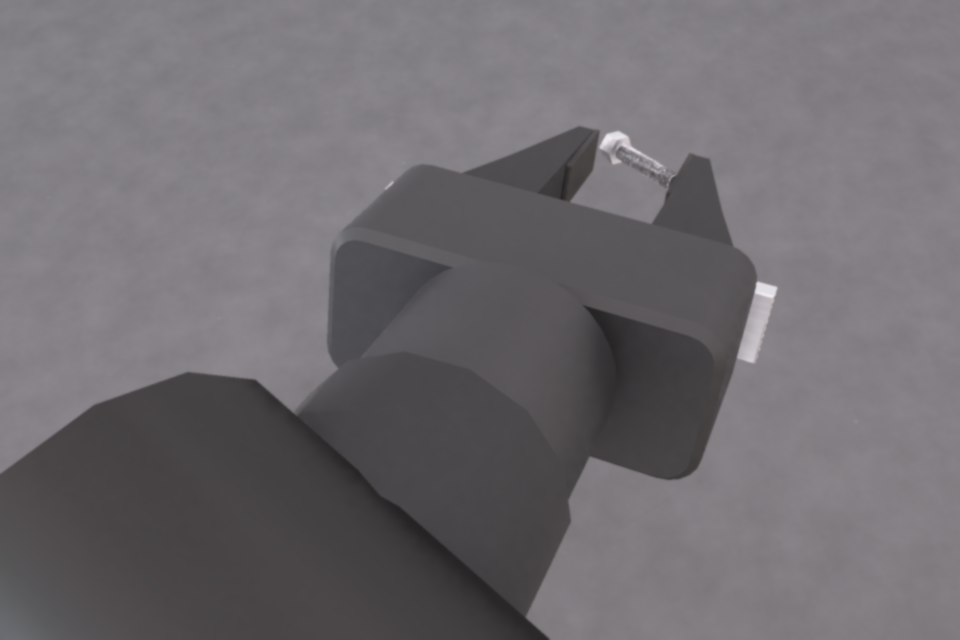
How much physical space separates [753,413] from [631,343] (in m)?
1.328

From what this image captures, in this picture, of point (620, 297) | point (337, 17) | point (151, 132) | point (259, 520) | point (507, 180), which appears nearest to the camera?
point (259, 520)

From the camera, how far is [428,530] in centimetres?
20.5

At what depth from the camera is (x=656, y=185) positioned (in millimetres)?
1834

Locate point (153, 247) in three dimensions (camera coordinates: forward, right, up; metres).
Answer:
(1.797, -0.496, 0.110)

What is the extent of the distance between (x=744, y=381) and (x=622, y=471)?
222mm

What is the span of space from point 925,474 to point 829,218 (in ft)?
1.467

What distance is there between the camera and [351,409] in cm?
22.6

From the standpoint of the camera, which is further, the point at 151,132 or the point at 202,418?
the point at 151,132

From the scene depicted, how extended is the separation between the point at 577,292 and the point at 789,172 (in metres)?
1.636

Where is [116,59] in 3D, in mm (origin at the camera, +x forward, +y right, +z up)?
(2080, -639, 458)

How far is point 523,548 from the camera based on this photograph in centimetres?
22.3

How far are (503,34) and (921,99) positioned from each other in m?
0.709

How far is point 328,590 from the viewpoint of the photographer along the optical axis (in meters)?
0.175

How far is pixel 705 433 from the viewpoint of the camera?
0.954 feet

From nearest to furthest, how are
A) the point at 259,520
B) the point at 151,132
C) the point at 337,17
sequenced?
the point at 259,520 → the point at 151,132 → the point at 337,17

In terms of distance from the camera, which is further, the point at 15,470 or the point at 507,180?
the point at 507,180

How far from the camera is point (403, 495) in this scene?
0.208 metres

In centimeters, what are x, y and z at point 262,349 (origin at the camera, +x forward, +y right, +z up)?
(166.6, -30.6, -4.2)

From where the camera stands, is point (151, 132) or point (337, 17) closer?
point (151, 132)

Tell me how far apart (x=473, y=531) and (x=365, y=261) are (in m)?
0.107

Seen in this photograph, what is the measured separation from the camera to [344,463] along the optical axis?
8.25 inches

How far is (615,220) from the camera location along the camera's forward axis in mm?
316
